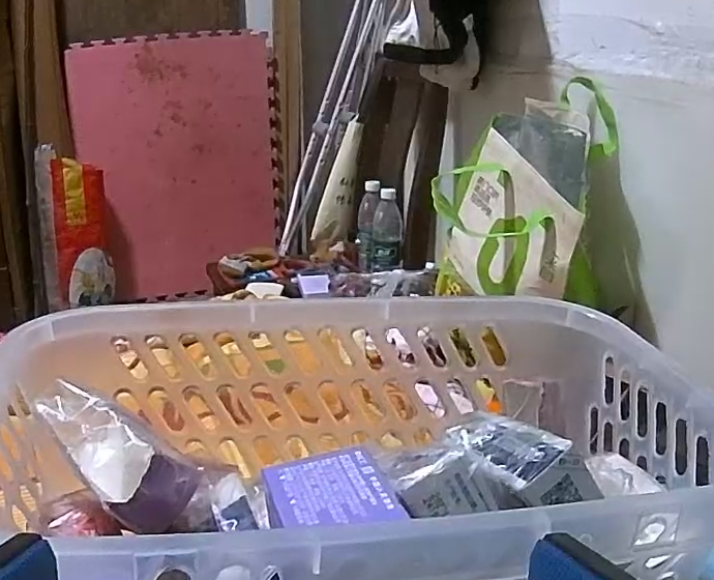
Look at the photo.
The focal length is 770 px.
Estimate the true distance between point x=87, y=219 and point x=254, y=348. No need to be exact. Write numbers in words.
Ninety-one inches.
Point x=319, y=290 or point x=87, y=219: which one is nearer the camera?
Point x=319, y=290.
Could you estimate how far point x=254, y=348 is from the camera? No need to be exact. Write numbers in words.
Fourteen inches.
